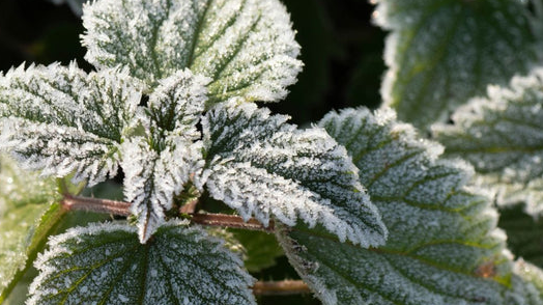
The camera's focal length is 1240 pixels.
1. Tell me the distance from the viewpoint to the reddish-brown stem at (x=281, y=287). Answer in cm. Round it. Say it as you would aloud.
twenty-one centimetres
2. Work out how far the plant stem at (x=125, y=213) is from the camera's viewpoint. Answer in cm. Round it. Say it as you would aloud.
twenty centimetres
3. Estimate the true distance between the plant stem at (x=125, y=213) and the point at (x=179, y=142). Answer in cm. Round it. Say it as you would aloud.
two centimetres
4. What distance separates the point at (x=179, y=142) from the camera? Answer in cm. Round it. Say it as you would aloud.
nineteen centimetres
